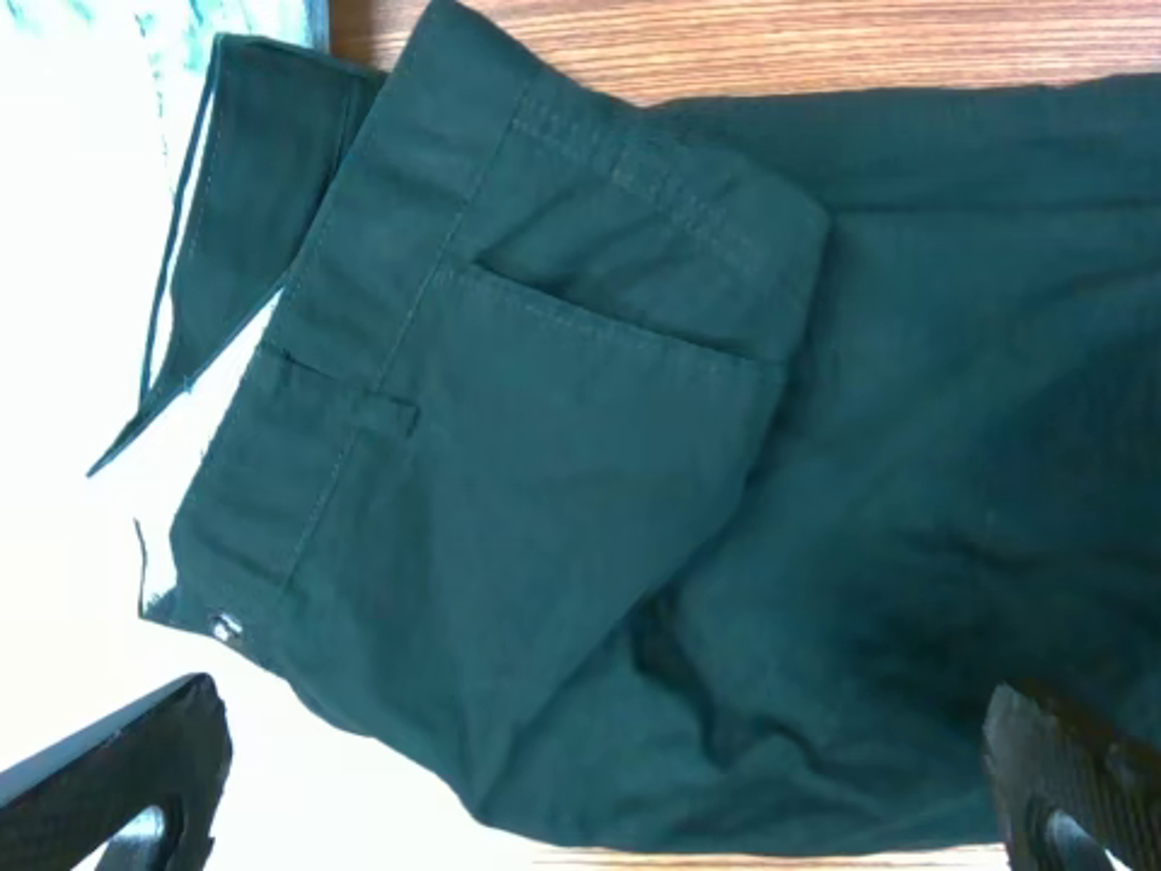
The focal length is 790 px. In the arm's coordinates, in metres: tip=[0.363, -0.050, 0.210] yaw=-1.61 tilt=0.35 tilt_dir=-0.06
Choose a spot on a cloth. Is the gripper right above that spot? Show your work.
Cloth: at (988, 277)
Going straight down, the gripper lands at: (604, 481)
Error right in the picture ≈ 0.147 m
Error up in the picture ≈ 0.074 m
Picture right, in the arm's axes = (cos(yaw), sin(yaw)) = (cos(-1.61), sin(-1.61)) = (-0.039, -0.999)
Picture up, in the arm's axes = (-sin(yaw), cos(yaw)) = (0.999, -0.039)
Move = error right · picture right + error up · picture up = 0.147 · (-0.039, -0.999) + 0.074 · (0.999, -0.039) = (0.068, -0.150) m
Goal = tip + move = (0.363, -0.050) + (0.068, -0.150) = (0.431, -0.200) m
Length of the move = √(0.068² + (-0.150)²) = 0.165 m
Lined up (within 0.02 m)? 0.165 ≥ 0.02, so no
